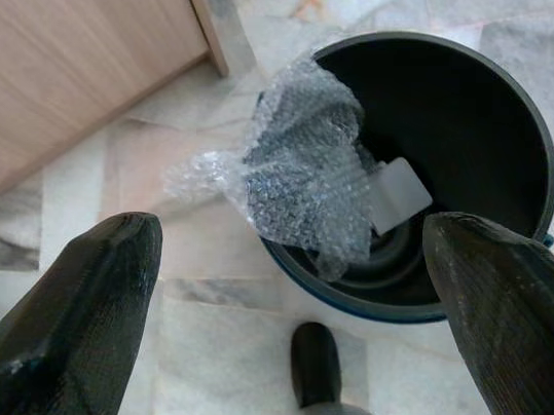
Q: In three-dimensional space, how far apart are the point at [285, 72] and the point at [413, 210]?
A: My estimate is 320 millimetres.
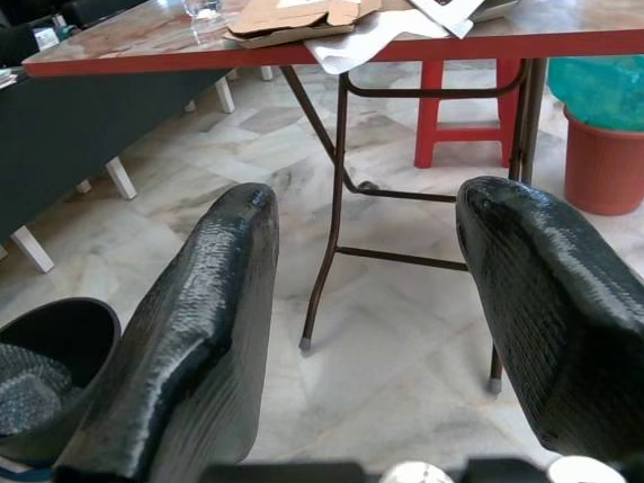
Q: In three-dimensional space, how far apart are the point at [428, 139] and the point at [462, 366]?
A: My estimate is 767 millimetres.
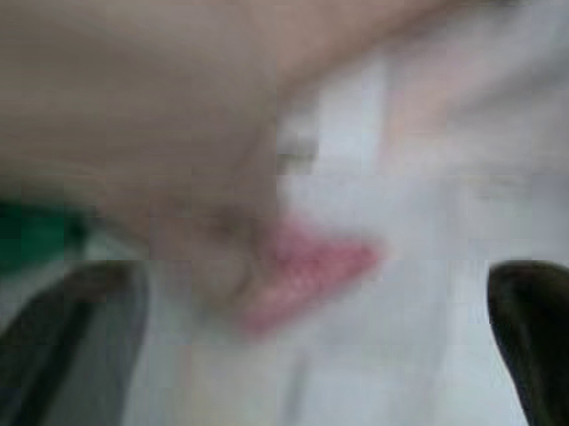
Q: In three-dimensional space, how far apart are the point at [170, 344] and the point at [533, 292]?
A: My estimate is 830 millimetres.
